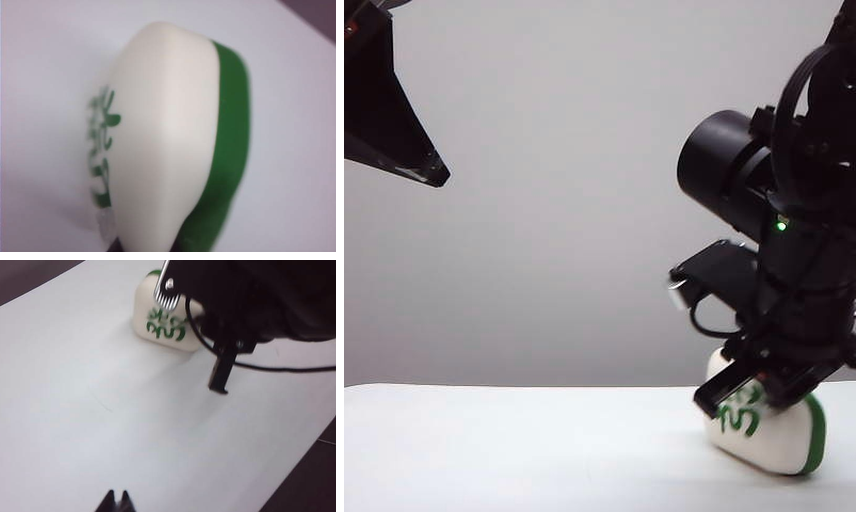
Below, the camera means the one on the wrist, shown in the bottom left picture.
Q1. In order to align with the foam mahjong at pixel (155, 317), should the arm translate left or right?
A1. right

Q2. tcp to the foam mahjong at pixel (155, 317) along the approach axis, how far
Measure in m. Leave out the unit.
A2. 0.283

